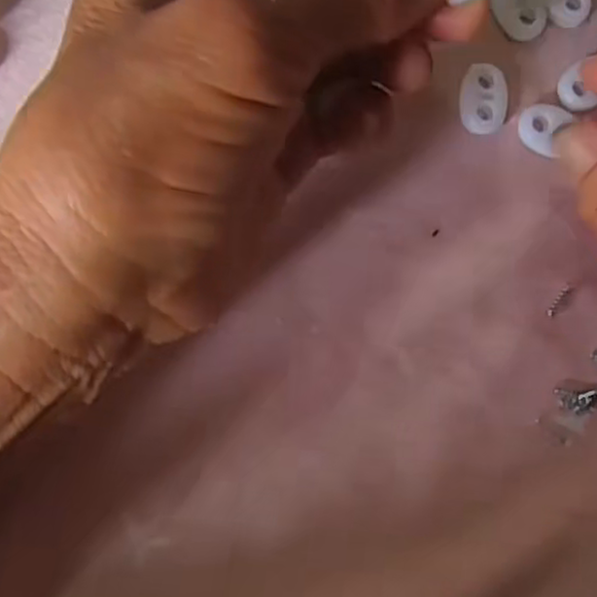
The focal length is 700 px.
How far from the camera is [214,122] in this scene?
0.133 m

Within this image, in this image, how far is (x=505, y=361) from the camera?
0.722 feet

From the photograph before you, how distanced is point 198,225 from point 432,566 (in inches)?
5.17

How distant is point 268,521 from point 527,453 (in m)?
0.084

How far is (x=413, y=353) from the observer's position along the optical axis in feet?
0.722

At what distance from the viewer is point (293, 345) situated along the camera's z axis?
0.220 m

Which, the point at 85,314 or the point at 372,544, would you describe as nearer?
the point at 85,314

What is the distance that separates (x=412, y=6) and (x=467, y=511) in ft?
0.483

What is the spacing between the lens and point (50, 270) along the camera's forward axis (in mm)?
138

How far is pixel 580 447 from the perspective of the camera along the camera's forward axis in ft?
0.706

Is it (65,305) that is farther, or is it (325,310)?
(325,310)

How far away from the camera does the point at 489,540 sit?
0.210 meters

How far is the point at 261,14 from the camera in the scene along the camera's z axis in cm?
13.1

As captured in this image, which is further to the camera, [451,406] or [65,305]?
[451,406]

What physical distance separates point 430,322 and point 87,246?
11.9 cm

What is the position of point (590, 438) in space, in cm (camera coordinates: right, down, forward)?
(9.5, 4.6, 21.7)

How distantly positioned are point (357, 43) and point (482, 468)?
136 mm

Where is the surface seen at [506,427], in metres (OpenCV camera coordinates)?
(0.067, 0.041, 0.218)

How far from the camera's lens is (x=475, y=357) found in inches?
8.68

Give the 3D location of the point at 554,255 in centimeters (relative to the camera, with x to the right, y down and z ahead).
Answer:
(8.4, -1.4, 22.1)

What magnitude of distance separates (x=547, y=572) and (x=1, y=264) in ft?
0.567
